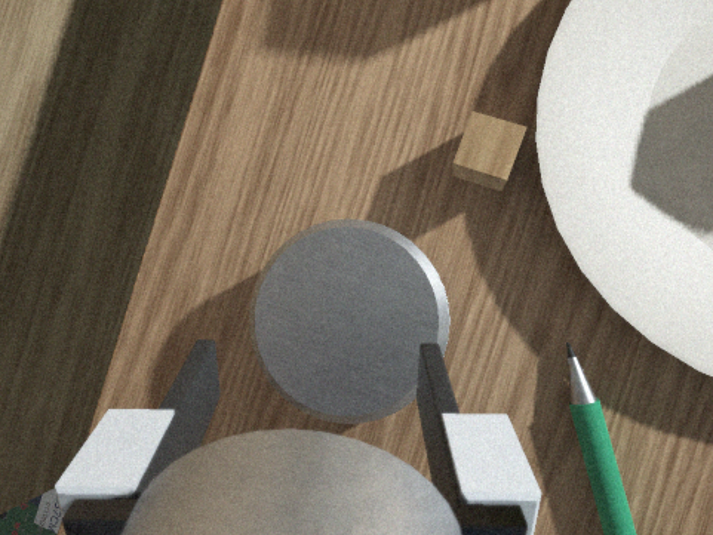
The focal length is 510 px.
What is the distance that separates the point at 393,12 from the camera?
0.250m

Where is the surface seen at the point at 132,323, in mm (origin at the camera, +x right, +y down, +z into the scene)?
(-116, 29, 265)

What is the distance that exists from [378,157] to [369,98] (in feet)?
0.098

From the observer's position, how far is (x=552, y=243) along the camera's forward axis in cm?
23.0

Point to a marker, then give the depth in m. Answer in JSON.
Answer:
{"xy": [599, 460], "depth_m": 0.211}

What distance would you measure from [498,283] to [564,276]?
0.028m

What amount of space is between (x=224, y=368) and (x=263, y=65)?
154mm

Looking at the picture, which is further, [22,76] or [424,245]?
[22,76]

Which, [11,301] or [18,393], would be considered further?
[18,393]

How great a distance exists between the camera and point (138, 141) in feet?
1.934

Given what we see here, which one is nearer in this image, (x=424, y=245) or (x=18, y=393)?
(x=424, y=245)

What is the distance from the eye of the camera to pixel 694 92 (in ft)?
0.721

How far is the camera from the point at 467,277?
0.236 m

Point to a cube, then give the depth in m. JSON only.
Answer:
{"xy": [488, 150], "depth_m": 0.215}

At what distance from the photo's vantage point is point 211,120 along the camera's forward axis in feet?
0.867

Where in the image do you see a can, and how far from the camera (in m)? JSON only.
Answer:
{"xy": [347, 319], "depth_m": 0.210}

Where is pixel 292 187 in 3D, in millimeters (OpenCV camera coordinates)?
(-32, -40, 254)

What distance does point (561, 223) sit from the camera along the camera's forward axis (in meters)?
0.213

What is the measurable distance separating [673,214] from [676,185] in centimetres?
1.2

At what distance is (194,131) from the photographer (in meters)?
0.265
